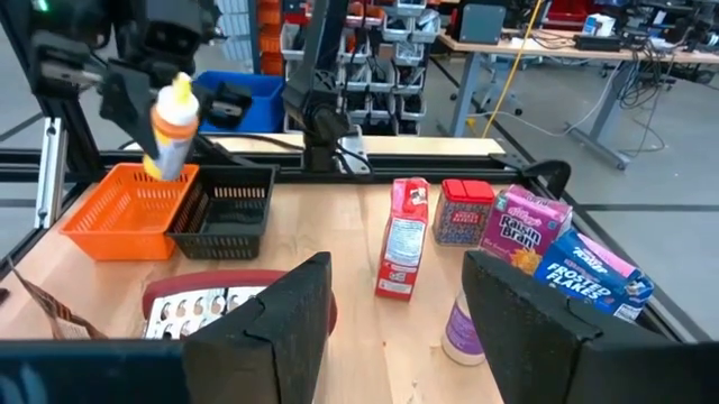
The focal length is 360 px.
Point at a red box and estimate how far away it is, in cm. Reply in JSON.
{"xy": [463, 211], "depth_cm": 48.7}
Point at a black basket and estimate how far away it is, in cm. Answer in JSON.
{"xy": [229, 208], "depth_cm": 56.1}
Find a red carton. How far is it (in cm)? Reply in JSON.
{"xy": [401, 238], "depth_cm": 37.4}
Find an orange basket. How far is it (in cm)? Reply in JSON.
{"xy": [124, 208], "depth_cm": 51.7}
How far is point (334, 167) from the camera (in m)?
0.619
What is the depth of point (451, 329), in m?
0.363
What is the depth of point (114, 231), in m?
0.411
